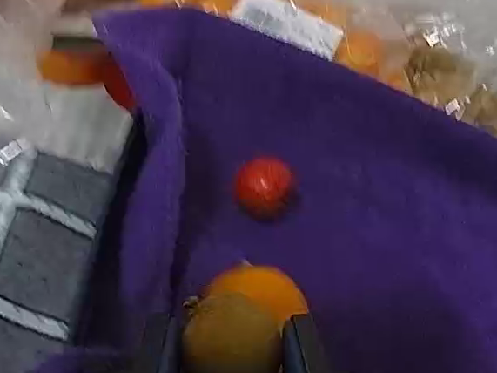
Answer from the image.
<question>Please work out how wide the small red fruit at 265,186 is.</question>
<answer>Roughly 0.9 inches.</answer>
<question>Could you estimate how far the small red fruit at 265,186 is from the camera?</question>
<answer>Roughly 7.6 inches.</answer>
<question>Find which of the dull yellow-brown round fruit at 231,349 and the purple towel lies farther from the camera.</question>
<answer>The purple towel.</answer>
